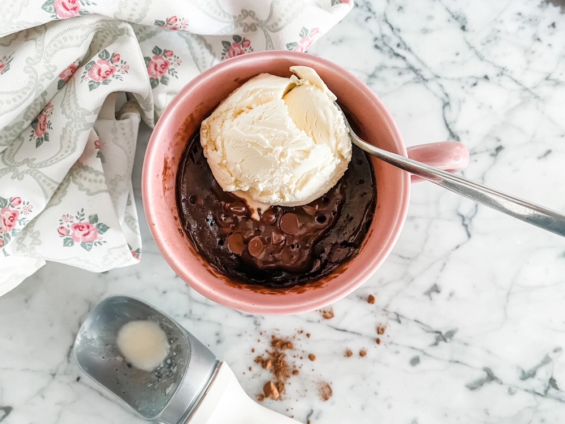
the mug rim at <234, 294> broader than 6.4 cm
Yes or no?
Yes.
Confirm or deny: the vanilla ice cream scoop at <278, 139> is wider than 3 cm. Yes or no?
Yes.
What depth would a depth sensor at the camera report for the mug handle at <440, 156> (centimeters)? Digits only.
29.3
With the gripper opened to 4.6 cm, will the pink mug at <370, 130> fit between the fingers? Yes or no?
No.
